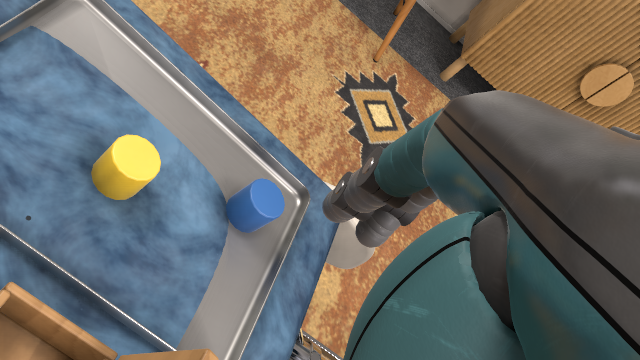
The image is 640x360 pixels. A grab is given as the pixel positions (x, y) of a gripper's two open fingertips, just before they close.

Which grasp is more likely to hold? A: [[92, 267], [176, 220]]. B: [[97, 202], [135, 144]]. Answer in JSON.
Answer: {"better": "B", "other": "misses"}

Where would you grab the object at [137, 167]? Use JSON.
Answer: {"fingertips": [[89, 145], [148, 200]]}

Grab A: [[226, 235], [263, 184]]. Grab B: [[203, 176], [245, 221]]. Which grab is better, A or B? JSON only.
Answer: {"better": "A", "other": "finger_hits_object"}

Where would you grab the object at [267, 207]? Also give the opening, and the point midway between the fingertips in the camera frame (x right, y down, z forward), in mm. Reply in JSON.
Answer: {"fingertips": [[230, 182], [265, 238]], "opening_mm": 62, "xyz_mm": [-67, 29, 502]}

